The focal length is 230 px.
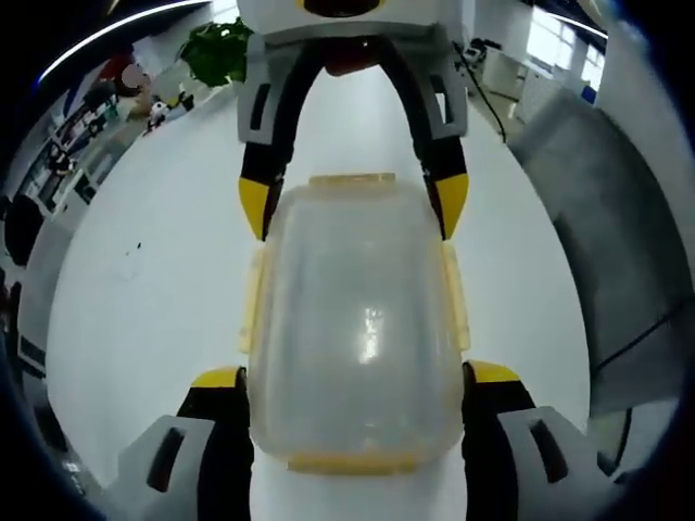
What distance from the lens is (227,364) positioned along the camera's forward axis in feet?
0.54

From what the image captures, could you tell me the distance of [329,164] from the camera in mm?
274

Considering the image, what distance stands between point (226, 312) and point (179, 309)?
0.215 feet

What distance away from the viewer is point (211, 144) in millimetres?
339

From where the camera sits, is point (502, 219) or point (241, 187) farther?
point (502, 219)

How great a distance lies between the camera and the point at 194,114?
46.7 cm

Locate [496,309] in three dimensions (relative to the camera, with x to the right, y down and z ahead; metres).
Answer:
(0.130, 0.044, 0.177)

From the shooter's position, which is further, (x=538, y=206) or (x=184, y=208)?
(x=184, y=208)

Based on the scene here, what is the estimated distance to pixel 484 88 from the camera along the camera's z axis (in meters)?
2.38

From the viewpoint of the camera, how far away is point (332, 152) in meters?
0.29

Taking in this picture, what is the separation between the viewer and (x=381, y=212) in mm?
217

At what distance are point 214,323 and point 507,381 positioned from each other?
0.737 ft

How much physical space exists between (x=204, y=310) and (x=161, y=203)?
0.785 ft

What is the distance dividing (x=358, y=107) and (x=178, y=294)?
408 mm

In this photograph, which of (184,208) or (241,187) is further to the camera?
(184,208)

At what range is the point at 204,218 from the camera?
0.24m

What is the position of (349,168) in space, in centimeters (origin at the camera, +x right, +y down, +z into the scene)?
(-0.6, -11.4, 26.7)

